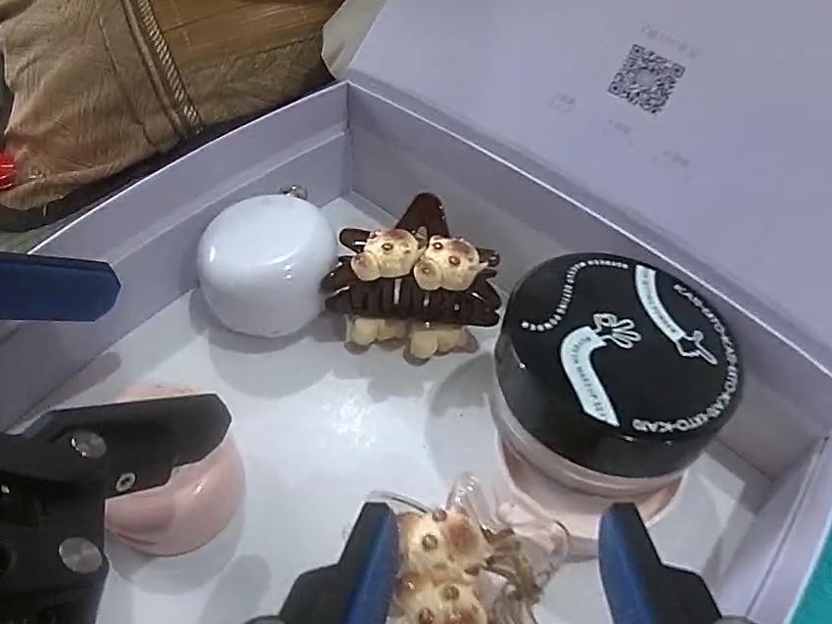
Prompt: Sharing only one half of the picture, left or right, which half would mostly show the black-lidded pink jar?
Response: right

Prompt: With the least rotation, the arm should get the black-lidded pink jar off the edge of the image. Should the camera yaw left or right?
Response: left

